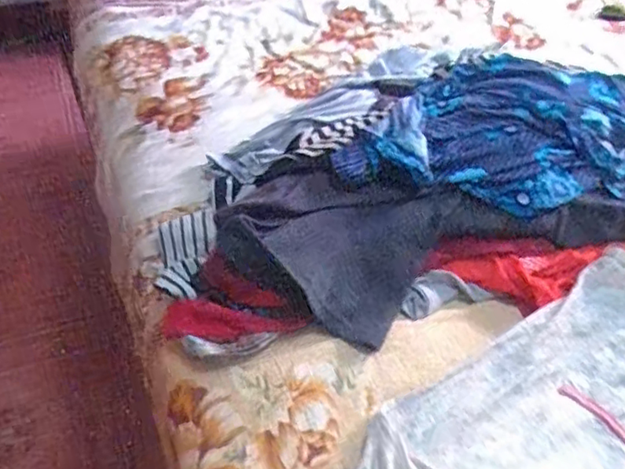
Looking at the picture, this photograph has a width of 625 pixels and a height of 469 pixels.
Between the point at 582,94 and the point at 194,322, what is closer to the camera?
the point at 194,322

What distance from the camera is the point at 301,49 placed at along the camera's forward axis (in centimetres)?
100.5

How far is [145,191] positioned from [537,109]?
48.8 cm

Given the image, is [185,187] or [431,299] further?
[185,187]

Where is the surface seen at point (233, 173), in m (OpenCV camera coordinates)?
(-0.099, -0.076, 0.748)

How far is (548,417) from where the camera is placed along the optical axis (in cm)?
56.8

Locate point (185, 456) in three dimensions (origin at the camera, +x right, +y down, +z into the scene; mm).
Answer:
(-115, 202, 547)

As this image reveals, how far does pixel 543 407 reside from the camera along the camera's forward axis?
57.3 cm

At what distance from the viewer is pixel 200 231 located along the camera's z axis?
2.307ft

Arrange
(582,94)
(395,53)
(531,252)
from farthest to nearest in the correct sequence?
(395,53) → (582,94) → (531,252)

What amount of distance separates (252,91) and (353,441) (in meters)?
0.563

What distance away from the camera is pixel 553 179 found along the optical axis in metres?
0.684

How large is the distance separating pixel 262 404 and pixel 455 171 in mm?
330

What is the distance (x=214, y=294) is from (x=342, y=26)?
64.1 centimetres

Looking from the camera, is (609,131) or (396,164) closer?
(396,164)

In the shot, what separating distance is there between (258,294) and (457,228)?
9.27 inches

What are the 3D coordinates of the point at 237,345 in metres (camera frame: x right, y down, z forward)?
(-0.076, 0.111, 0.603)

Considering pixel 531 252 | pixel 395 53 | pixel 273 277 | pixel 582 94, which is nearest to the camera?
pixel 273 277

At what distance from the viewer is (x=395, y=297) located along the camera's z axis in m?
0.632

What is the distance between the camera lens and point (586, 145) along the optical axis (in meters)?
0.704

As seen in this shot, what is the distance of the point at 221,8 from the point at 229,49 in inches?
5.46

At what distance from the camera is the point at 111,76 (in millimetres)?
931

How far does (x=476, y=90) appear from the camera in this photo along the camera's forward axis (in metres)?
0.733
